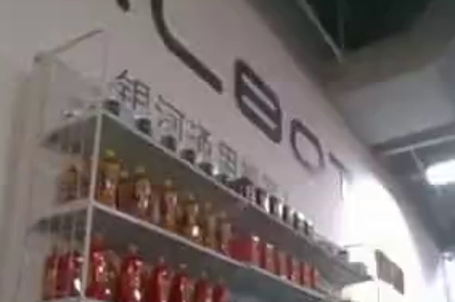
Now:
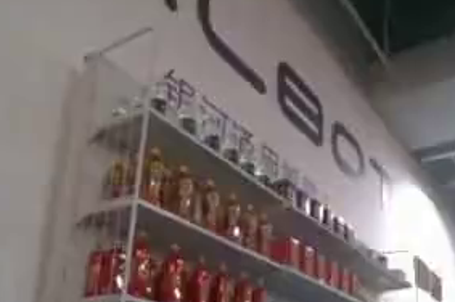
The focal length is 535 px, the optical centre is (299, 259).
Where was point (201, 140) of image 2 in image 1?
[157, 141]
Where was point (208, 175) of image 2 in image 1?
[165, 176]
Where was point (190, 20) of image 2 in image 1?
[144, 19]
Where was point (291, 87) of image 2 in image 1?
[249, 85]
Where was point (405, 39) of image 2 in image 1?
[360, 36]
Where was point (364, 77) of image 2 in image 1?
[321, 74]
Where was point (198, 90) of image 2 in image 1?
[153, 90]
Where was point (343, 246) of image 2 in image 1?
[303, 242]
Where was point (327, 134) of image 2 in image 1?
[285, 131]
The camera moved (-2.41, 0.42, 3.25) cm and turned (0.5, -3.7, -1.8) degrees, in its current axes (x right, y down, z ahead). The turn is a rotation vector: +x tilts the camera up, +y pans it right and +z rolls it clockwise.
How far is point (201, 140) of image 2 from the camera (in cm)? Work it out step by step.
Match in image 1: (157, 141)
Lens distortion: small
With the camera's turn undone = (157, 141) rotated by (-0.5, 3.7, 1.8) degrees = (197, 144)
Shift in x = 197 - 201 = -4 px, too small to triangulate
Depth by eye: about 200.1 cm
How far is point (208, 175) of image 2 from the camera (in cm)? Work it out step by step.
Match in image 1: (165, 176)
Lens distortion: small
With the camera's turn undone = (165, 176) rotated by (-0.5, 3.7, 1.8) degrees = (204, 178)
Shift in x = 204 - 208 = -4 px, too small to triangulate
Depth by eye: about 217.5 cm
